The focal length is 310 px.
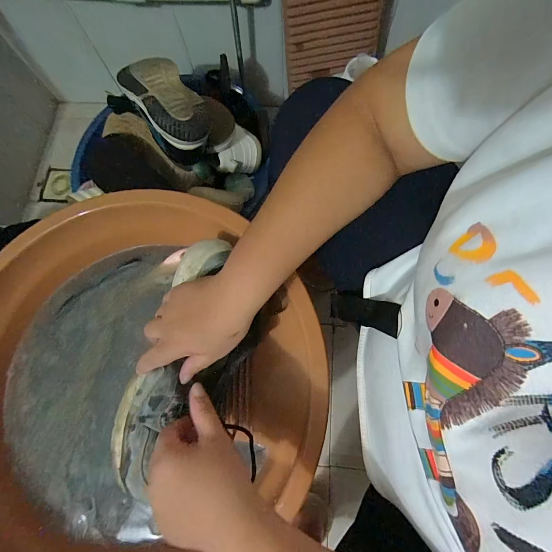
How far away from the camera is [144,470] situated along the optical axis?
0.944 feet

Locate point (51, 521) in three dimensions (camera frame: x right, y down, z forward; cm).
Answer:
(-28.3, 30.9, 38.5)

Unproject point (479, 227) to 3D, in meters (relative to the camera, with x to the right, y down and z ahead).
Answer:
(0.119, -0.028, 0.178)

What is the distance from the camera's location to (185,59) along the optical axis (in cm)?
83.9

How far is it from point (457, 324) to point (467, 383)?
34mm

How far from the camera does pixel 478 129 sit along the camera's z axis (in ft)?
0.662

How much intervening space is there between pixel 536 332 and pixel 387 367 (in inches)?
5.39

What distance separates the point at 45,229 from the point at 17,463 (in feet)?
1.040

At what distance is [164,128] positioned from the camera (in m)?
0.501

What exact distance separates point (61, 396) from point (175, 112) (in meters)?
0.468

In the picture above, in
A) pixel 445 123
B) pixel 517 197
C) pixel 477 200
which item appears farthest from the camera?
pixel 445 123

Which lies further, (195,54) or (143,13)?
(195,54)

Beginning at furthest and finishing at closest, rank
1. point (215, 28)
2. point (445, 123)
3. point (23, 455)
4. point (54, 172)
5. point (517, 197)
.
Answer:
1. point (54, 172)
2. point (215, 28)
3. point (23, 455)
4. point (445, 123)
5. point (517, 197)

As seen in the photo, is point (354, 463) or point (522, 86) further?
point (354, 463)

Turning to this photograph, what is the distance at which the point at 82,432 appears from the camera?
41.6cm

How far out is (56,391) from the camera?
0.434 metres

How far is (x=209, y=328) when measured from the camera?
0.935 ft

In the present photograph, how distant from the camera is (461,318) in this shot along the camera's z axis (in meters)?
0.175

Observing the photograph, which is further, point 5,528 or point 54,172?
point 54,172

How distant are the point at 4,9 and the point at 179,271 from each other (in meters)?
0.927

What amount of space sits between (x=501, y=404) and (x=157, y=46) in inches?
40.60

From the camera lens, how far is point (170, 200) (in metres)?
0.417

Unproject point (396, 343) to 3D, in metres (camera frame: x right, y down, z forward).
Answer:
(0.105, 0.059, 0.266)
